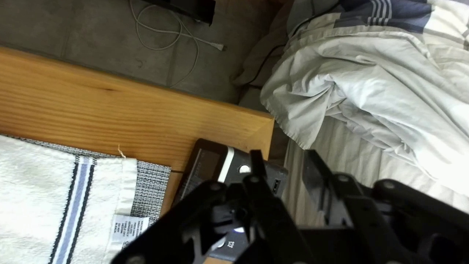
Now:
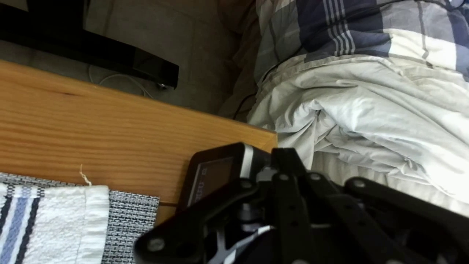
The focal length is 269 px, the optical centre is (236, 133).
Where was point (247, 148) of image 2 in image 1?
[230, 149]
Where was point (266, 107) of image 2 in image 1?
[288, 68]
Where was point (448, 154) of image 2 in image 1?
[442, 144]
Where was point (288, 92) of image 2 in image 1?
[310, 57]
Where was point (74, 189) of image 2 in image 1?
[115, 160]
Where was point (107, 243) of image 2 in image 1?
[136, 194]
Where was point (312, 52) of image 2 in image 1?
[347, 13]
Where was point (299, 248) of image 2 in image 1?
on the gripper
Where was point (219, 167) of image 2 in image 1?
[211, 157]
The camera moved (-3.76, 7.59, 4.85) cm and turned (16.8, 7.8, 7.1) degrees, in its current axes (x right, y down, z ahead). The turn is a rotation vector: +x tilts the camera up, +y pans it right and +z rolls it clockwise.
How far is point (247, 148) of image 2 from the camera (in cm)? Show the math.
Match in image 1: (230, 149)
Lens distortion: small
With the camera's turn undone = (230, 149) rotated by (-16.8, -7.8, -7.1) degrees = (199, 236)
Disparity in y = 236 - 148 = 88 px
Pixels from centre = 236 - 133 = 103 px
Depth = (focal length * move down - pixels from centre * move ahead) / disparity = (269 * 7.59 - 103 * 4.85) / 88 = (2041.71 - 499.55) / 88 = 1542.16 / 88 = 17.5 cm
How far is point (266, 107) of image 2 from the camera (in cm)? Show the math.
Match in image 1: (288, 68)
Lens distortion: small
With the camera's turn undone = (288, 68) rotated by (-16.8, -7.8, -7.1) degrees = (246, 145)
Disparity in y = 145 - 107 = 38 px
Pixels from centre = 145 - 133 = 12 px
Depth = (focal length * move down - pixels from centre * move ahead) / disparity = (269 * 7.59 - 12 * 4.85) / 38 = (2041.71 - 58.2) / 38 = 1983.51 / 38 = 52.2 cm
